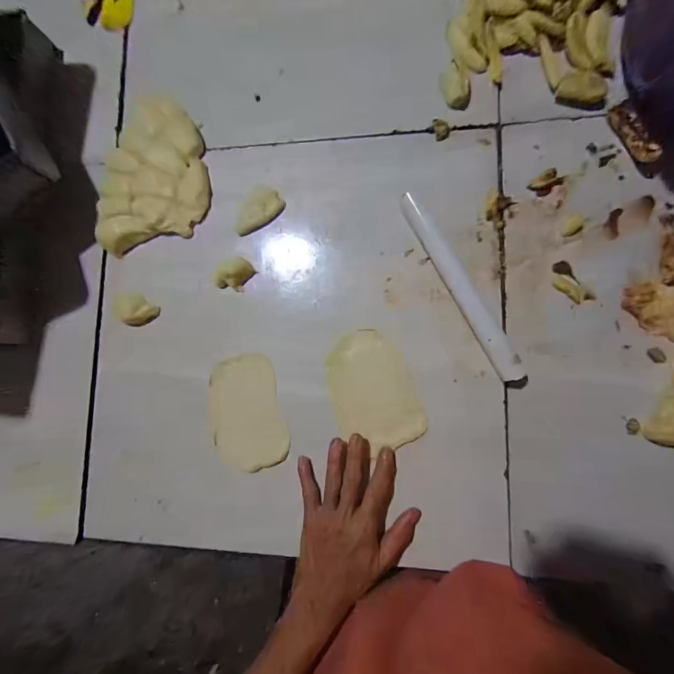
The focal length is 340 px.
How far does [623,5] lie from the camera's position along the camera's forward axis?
0.365m

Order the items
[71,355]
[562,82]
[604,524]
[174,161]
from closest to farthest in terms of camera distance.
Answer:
[604,524] < [562,82] < [174,161] < [71,355]

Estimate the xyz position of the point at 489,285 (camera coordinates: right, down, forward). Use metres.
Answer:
(0.174, -0.058, 0.385)

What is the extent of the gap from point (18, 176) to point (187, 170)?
0.203 metres

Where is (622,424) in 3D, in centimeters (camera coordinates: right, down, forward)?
(29.7, 9.1, 35.2)

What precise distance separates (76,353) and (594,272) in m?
0.696

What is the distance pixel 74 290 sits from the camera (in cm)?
51.1

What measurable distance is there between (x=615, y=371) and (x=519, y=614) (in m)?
0.257

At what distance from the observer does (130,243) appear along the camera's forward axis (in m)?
0.440

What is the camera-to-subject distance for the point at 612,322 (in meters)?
0.362

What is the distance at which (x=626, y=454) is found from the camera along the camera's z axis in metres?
0.344

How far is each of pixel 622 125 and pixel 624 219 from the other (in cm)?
10.1

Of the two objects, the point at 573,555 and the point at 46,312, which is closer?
the point at 573,555

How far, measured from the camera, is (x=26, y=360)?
0.442 m

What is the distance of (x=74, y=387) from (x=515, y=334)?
0.620 metres

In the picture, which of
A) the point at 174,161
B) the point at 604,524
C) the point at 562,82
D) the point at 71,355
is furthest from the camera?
the point at 71,355

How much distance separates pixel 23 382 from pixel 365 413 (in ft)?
1.457

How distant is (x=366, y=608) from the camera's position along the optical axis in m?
0.335

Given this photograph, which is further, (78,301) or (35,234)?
(78,301)

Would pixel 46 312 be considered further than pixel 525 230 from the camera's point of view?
Yes

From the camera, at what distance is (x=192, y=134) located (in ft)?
1.467

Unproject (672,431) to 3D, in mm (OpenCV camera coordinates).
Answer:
(335, 94, 338)

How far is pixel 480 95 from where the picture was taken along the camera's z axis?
1.314 feet
